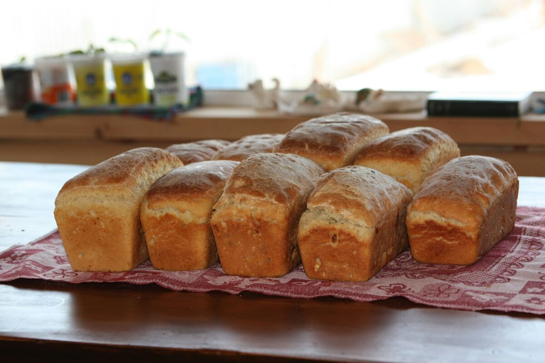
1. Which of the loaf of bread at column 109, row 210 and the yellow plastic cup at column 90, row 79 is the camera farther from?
The yellow plastic cup.
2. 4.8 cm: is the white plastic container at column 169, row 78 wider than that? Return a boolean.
True
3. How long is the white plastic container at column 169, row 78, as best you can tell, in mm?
~103 mm.
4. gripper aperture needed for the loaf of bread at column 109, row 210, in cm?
~11.6 cm.
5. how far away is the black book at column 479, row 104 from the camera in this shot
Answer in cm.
~167.2 cm.
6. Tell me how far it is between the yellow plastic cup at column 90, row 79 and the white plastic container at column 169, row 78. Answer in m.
~0.163 m.
